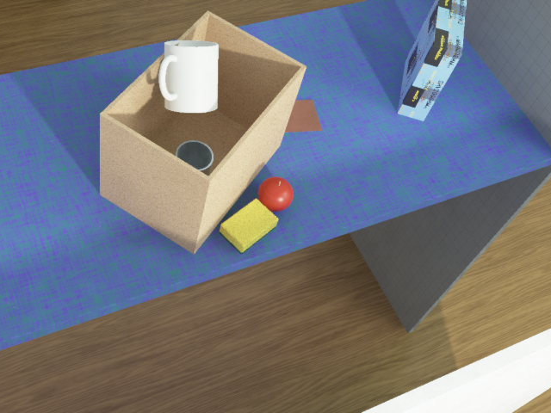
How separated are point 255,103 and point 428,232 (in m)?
0.867

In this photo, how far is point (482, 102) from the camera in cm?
158.1

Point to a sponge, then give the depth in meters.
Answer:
(248, 225), 1.256 meters

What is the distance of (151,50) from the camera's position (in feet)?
4.837

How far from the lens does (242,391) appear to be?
2.070m

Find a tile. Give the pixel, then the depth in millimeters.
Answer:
[303, 117], 1453 millimeters

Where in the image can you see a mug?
(189,76)

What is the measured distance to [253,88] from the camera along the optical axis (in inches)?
51.94

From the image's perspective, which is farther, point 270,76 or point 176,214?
point 270,76

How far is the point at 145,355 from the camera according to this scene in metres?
2.068

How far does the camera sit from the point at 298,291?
228.3 cm

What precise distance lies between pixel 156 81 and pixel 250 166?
0.216 m

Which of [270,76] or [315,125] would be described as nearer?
[270,76]

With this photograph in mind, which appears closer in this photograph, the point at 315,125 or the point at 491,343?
the point at 315,125

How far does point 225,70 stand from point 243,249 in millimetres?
335

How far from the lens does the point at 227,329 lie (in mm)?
2164

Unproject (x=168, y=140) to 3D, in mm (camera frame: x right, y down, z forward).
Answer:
(-201, -124, 1354)

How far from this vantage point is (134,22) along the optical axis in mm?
2776

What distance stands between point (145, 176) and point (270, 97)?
0.989 feet

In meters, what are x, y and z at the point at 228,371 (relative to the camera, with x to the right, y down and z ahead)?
(-0.136, 0.477, 2.094)

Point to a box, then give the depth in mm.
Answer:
(432,58), 1376 mm
